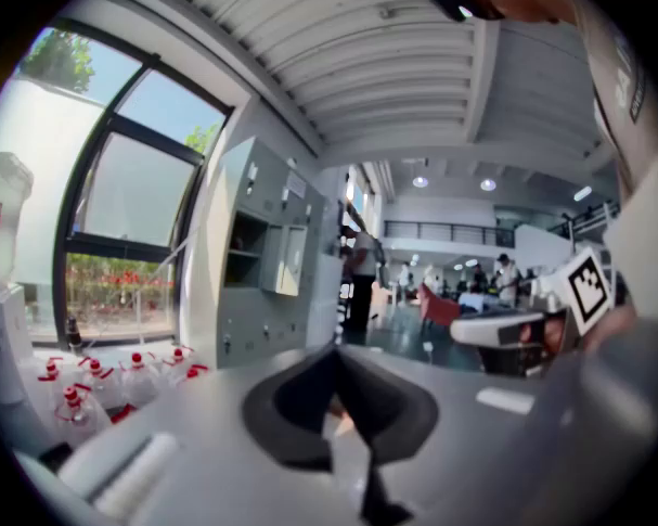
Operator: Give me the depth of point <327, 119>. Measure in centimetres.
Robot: 164.0cm
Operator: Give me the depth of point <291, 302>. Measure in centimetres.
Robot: 125.9cm
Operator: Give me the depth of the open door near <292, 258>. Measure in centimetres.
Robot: 98.8cm
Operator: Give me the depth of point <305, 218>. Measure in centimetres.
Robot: 133.2cm
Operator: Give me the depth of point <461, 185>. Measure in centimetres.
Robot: 487.0cm
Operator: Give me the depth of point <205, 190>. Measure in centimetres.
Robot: 102.2cm
